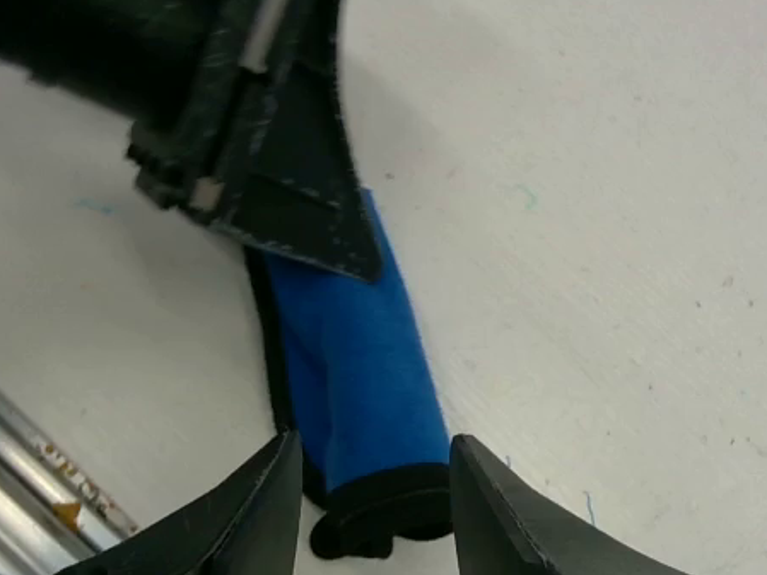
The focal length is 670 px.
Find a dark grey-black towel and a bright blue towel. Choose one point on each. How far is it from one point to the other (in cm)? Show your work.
Dark grey-black towel: pixel (376, 519), depth ≈ 23.0 cm
Bright blue towel: pixel (354, 369), depth ≈ 25.2 cm
Difference in the image plane ≈ 5.2 cm
Depth difference = 25.2 - 23.0 = 2.2 cm
Distance = √(difference in the image plane² + depth difference²) = √(5.2² + 2.2²) = 5.6 cm
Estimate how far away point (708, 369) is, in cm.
31.5
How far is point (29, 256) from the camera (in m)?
0.29
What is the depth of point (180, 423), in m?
0.28
